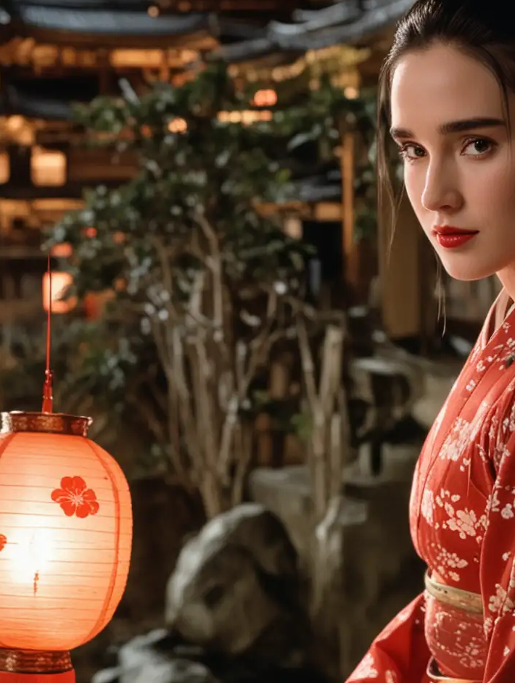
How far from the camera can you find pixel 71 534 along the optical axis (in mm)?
2800

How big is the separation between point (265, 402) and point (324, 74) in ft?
9.42

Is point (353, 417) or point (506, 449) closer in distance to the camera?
point (506, 449)

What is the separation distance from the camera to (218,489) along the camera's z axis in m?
12.5

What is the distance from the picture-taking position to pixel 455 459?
220cm

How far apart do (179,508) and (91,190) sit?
301 centimetres

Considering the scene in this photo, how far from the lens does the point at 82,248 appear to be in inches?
479

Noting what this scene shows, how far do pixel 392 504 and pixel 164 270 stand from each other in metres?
2.69

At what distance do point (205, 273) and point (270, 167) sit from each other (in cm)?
99

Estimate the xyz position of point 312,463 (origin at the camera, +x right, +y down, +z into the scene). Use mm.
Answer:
(410, 916, 11296)

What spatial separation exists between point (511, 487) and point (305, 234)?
21200mm

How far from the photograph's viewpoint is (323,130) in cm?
1206

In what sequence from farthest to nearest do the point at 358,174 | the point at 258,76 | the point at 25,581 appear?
the point at 258,76 > the point at 358,174 > the point at 25,581

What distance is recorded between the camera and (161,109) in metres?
11.6

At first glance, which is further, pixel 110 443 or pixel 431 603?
pixel 110 443

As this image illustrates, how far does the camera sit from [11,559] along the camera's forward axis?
275 cm

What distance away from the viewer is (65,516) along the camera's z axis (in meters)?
2.77

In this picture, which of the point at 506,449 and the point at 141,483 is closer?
the point at 506,449

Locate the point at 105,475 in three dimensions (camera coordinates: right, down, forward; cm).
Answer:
(-29, 26, 288)

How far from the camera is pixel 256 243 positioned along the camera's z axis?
471 inches

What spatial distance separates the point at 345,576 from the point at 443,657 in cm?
838

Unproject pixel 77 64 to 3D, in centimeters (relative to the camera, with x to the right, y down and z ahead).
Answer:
(-356, -548, 3043)

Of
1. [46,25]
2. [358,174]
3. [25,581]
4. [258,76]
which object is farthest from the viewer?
[46,25]
